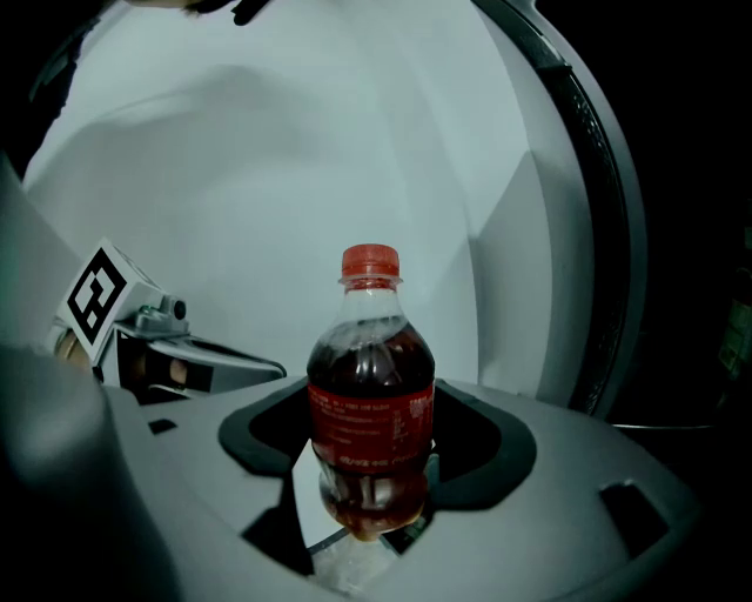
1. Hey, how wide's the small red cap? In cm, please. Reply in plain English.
It measures about 1.4 cm.
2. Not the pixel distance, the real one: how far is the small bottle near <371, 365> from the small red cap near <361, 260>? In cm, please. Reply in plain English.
About 4.5 cm.
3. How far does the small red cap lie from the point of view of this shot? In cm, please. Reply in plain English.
Estimated at 7.9 cm.
